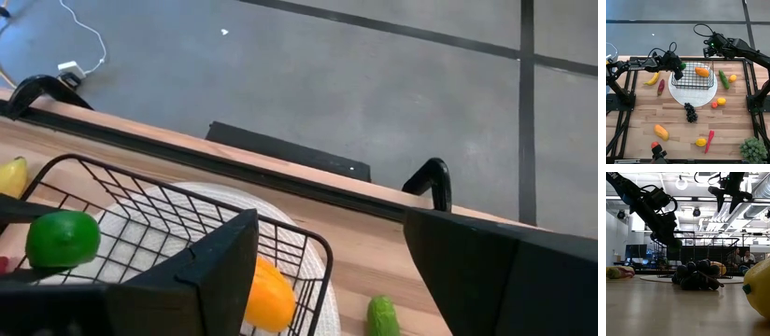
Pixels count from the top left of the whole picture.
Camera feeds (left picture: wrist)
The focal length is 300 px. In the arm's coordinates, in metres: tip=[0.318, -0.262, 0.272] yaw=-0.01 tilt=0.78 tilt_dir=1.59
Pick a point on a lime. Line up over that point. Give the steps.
Lime: pixel (61, 237)
Where the gripper would land: (323, 267)
Gap right in the picture ~ -0.201 m
Gap up in the picture ~ 0.017 m
Picture right, in the arm's axes = (cos(yaw), sin(yaw)) = (cos(-0.01), sin(-0.01)) = (1.000, -0.010)
Picture up, in the arm's axes = (-sin(yaw), cos(yaw)) = (0.010, 1.000)
Move = gap right * picture right + gap up * picture up = -0.201 * (1.000, -0.010) + 0.017 * (0.010, 1.000) = (-0.201, 0.019) m
Target = tip + move = (0.318, -0.262) + (-0.201, 0.019) = (0.117, -0.243) m
Distance to move = sqrt((-0.201)**2 + 0.019**2) = 0.202 m
Lined up before the move (within 0.02 m)? 0.202 >= 0.02, so no
